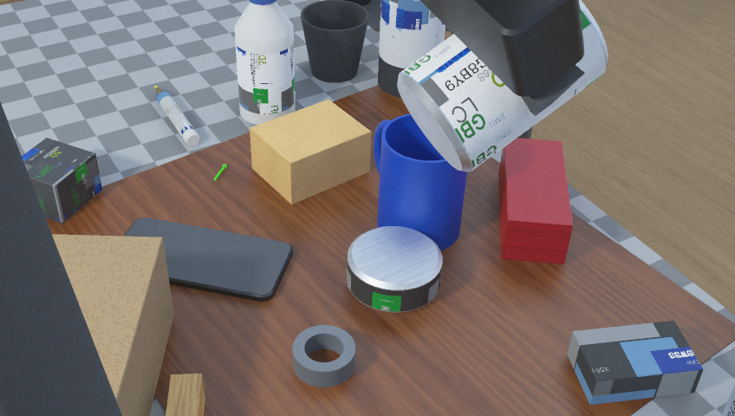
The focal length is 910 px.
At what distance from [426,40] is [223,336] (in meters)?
0.443

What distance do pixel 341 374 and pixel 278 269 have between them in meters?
0.139

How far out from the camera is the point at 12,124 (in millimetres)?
1012

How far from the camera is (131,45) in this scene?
116.2 cm

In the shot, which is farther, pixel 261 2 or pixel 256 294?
pixel 261 2

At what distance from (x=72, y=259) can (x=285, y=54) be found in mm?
371

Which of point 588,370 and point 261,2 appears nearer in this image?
point 588,370

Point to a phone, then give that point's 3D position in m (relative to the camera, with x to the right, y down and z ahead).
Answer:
[218, 258], at (-0.136, 0.047, 0.832)

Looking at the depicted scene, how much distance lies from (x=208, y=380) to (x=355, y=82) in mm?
490

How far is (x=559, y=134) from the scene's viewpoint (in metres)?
2.529

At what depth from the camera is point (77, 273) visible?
27.29 inches

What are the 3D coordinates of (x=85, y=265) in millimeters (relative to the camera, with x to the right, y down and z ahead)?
(-218, 45, 700)

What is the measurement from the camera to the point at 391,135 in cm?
85.0

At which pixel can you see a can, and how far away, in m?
(393, 269), 0.789 m

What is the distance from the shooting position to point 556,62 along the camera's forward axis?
0.461 metres

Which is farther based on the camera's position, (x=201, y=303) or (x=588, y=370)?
(x=201, y=303)

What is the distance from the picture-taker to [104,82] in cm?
108.8

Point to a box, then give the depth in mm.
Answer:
(534,202), 847 mm

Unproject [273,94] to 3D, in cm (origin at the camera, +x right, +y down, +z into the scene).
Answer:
(-10.4, -12.5, 100.0)

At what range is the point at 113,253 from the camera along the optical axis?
712 millimetres
